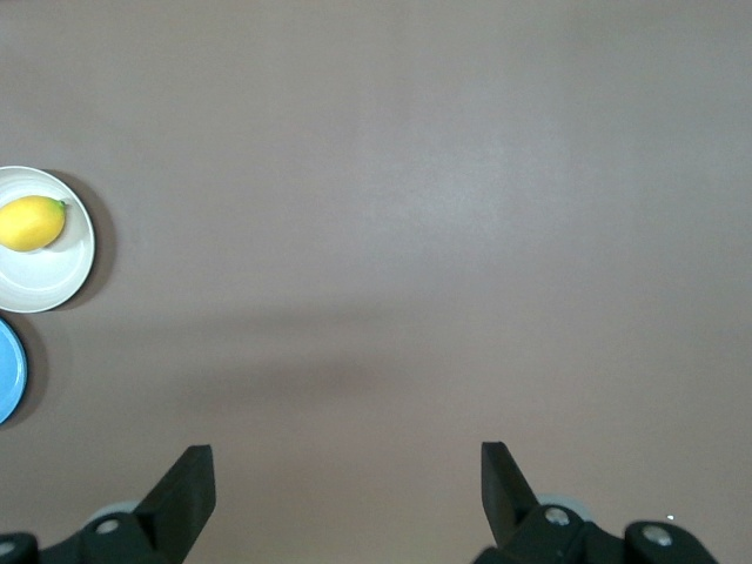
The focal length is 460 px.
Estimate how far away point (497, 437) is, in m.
0.65
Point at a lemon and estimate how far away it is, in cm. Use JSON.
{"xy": [32, 222], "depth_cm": 57.4}
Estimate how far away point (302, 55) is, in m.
0.60
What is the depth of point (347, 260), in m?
0.63
